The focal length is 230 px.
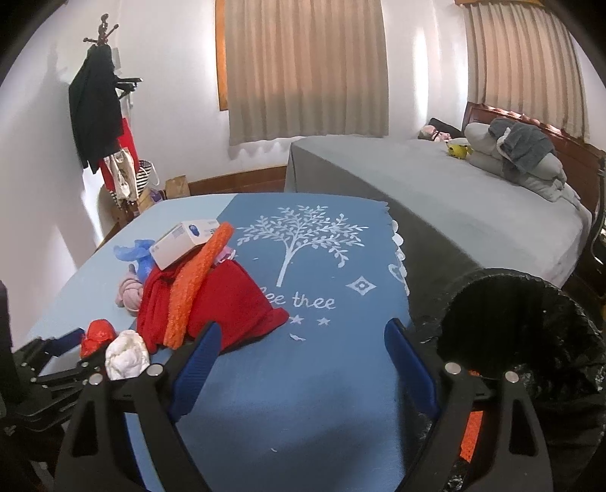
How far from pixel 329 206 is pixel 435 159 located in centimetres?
113.5

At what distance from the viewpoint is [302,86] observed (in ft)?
5.622

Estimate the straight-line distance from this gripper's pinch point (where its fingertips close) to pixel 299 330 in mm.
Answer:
93

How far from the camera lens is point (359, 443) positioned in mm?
124

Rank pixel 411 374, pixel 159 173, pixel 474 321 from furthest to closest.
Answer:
pixel 159 173 → pixel 474 321 → pixel 411 374

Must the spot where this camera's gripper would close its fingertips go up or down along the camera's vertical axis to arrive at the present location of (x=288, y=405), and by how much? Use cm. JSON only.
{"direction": "down", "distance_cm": 7.8}

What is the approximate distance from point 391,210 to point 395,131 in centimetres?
223.4

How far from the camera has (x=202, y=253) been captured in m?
0.205

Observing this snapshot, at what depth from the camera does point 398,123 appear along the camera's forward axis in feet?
7.331

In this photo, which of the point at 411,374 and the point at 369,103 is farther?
the point at 369,103

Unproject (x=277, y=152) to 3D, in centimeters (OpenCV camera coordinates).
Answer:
(-26.1, -102.2, 209.2)

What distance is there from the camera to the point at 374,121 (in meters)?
2.085

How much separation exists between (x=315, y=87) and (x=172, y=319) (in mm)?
2286

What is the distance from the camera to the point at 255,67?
1.494 metres

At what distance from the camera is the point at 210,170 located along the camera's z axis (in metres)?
1.991

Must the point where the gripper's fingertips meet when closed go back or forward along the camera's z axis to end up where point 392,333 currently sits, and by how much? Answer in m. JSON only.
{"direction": "back", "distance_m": 0.028}

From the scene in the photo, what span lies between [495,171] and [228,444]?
5.563 feet

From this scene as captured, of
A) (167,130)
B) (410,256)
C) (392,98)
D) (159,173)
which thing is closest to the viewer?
(410,256)

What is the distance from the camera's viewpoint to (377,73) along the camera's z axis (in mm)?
1758

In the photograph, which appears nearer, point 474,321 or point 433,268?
point 474,321

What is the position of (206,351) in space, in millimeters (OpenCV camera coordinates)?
(-43, 41, 90)

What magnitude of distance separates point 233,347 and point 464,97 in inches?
127.99

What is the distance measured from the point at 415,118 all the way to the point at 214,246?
3.031m

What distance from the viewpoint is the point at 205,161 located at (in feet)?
6.322

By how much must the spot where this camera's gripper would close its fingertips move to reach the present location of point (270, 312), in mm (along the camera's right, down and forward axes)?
(-31, 12, 72)

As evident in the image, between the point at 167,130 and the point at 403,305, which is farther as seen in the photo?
the point at 167,130

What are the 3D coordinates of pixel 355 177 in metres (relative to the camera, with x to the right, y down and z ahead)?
(0.202, -0.317, 0.867)
